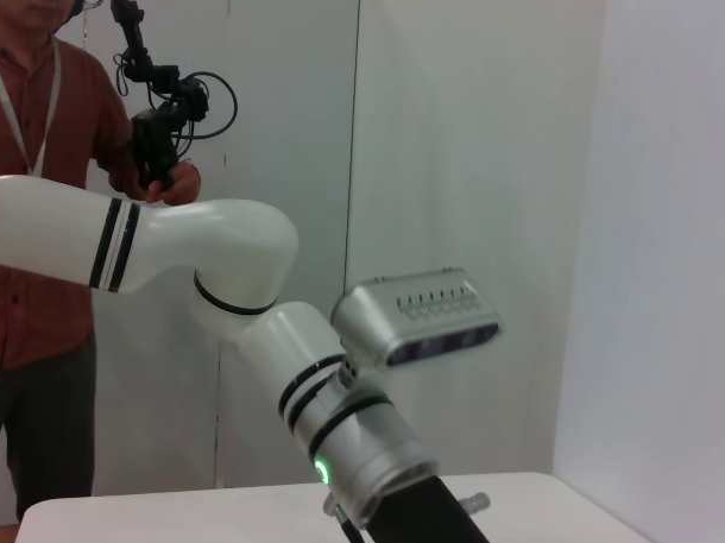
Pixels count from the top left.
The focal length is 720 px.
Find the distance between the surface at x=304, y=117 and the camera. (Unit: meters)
1.96 m

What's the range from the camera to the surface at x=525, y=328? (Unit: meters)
1.16 m

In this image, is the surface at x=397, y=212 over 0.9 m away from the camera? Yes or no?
Yes

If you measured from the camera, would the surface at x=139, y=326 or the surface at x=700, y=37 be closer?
The surface at x=700, y=37

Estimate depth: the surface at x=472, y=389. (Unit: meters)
1.33 m

